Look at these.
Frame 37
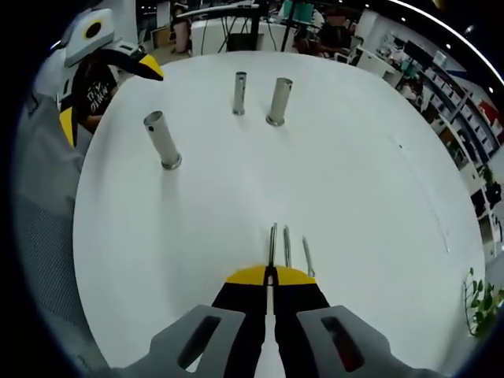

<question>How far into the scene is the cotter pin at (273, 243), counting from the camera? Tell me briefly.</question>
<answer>Maybe 5.5 inches.</answer>
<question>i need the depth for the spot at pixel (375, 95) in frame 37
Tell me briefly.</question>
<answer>Estimated at 14.6 inches.</answer>
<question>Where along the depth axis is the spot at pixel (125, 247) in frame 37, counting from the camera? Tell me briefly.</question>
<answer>Somewhere near 4.7 inches.</answer>
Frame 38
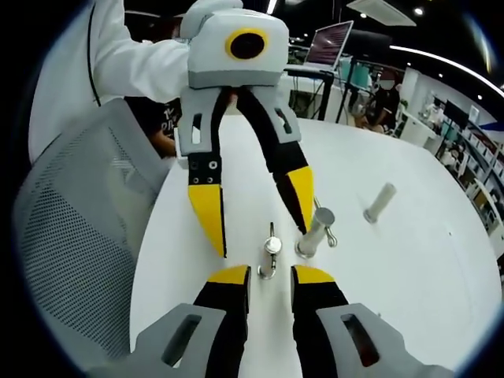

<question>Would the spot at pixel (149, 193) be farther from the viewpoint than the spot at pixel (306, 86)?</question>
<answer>No.</answer>
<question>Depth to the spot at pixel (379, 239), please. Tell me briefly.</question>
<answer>That's 7.5 inches.</answer>
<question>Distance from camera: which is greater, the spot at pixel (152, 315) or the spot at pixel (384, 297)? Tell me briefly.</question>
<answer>The spot at pixel (384, 297) is the farther one.</answer>
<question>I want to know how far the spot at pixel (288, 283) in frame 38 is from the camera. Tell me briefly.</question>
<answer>I'd say 5.9 inches.</answer>
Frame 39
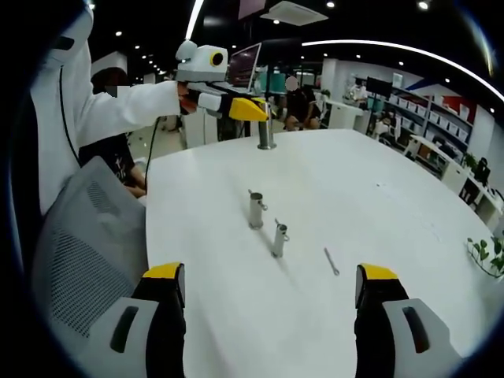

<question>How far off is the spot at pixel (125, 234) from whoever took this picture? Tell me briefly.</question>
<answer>It's about 8.8 inches away.</answer>
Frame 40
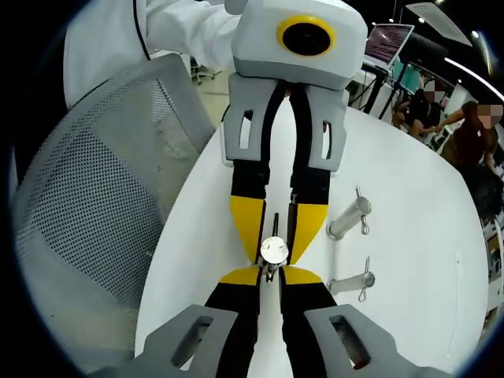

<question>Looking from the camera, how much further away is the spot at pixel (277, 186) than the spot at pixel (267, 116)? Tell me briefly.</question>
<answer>4.7 inches behind.</answer>
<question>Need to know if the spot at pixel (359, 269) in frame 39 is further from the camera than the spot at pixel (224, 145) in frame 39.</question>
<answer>No.</answer>
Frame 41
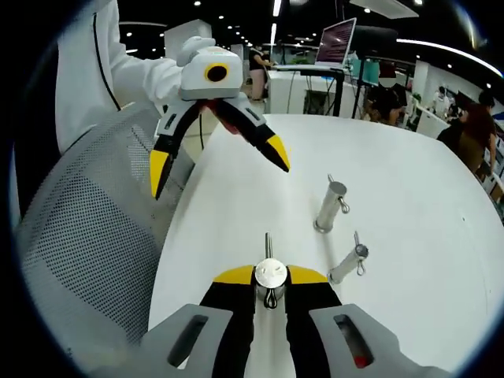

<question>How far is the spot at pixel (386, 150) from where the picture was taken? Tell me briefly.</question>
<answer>Approximately 13.3 inches.</answer>
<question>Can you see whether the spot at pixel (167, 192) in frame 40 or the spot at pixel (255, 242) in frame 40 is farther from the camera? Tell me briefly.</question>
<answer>The spot at pixel (167, 192) in frame 40 is further away.</answer>
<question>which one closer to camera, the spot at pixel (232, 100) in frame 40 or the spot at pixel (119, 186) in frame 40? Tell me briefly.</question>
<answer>The spot at pixel (232, 100) in frame 40, I think.</answer>
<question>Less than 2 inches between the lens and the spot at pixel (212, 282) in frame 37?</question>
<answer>No.</answer>
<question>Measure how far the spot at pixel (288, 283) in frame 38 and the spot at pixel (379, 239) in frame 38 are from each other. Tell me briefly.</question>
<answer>Straight line: 5.9 inches.</answer>
